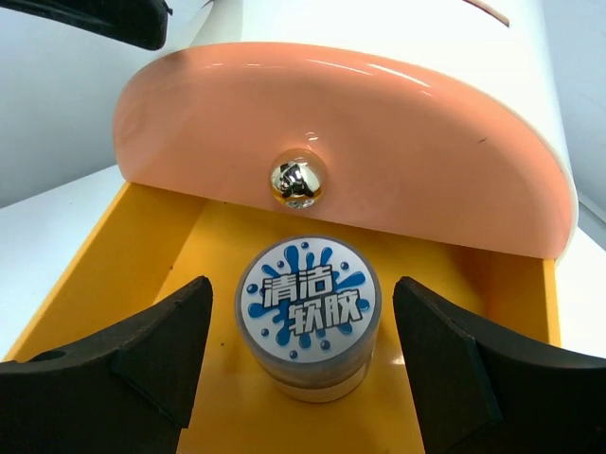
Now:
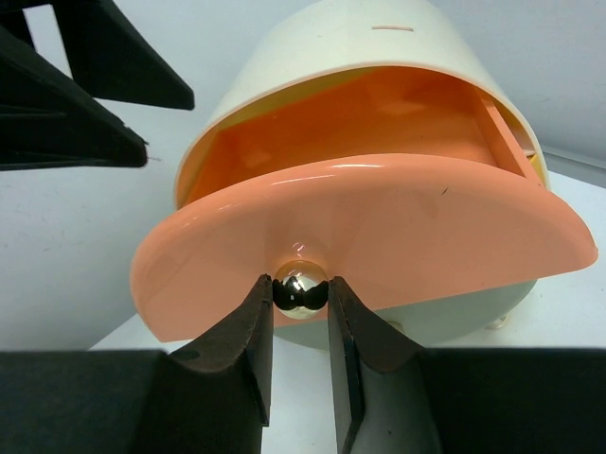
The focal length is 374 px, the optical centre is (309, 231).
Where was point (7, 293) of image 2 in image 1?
out of view
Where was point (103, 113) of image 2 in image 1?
moved
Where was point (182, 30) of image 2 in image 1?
out of view
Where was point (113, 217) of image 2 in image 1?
[23, 63]
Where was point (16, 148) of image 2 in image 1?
out of view
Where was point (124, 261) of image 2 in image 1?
[32, 124]
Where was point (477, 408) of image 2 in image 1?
on the gripper
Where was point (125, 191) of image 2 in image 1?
[46, 35]
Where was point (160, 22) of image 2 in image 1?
out of view
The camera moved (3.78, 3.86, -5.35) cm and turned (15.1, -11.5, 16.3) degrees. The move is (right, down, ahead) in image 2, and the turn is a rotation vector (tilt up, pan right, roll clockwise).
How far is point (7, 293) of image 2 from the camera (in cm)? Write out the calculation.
In image 1: out of view, so can't triangulate
Estimated depth ≈ 53.7 cm
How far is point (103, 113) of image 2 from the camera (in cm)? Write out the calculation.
In image 1: it moved, so can't triangulate
Estimated depth ≈ 16.3 cm
